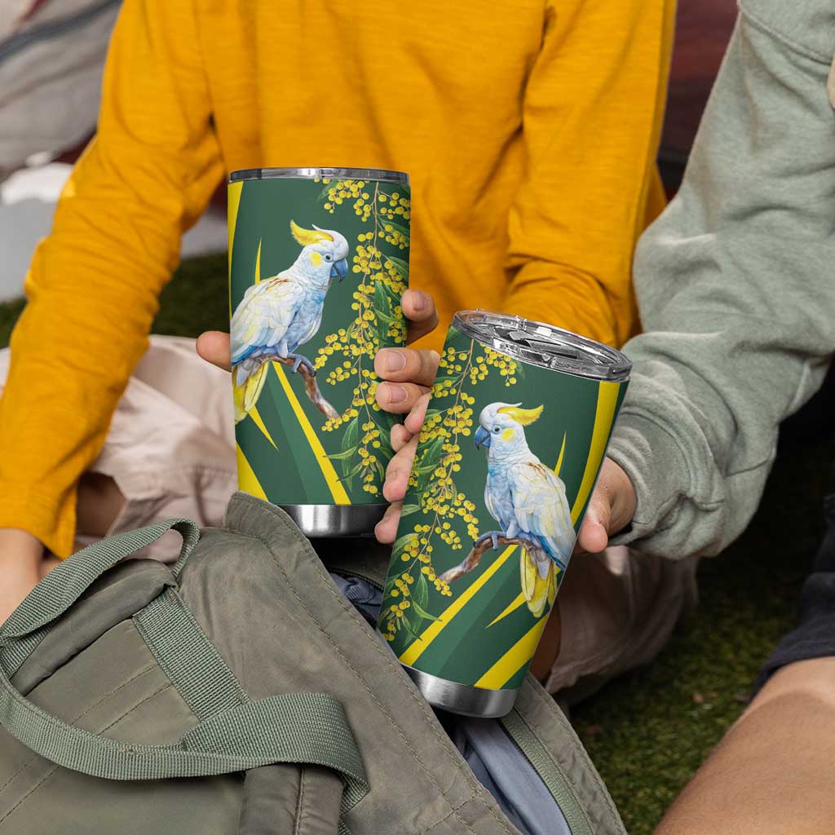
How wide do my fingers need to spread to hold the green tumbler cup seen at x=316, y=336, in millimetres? About 80 millimeters.
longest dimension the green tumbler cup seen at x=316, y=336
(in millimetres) About 170 millimeters.
